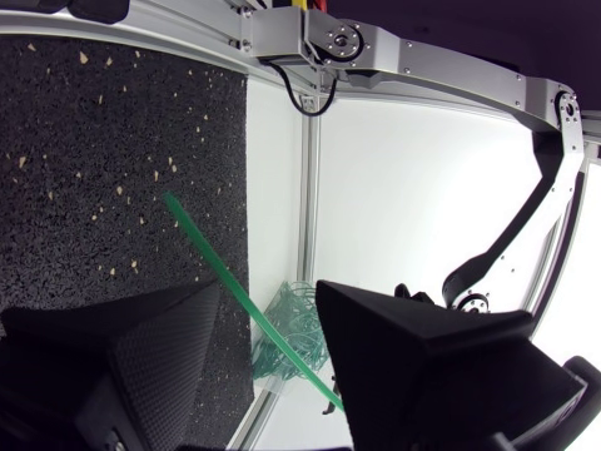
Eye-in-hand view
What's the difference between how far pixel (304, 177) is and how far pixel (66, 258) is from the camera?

578 mm

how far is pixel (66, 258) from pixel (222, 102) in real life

218 mm

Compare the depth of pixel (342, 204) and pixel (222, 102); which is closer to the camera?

Pixel (222, 102)

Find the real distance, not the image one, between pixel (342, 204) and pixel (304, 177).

126 mm

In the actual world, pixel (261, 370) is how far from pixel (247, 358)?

61 mm

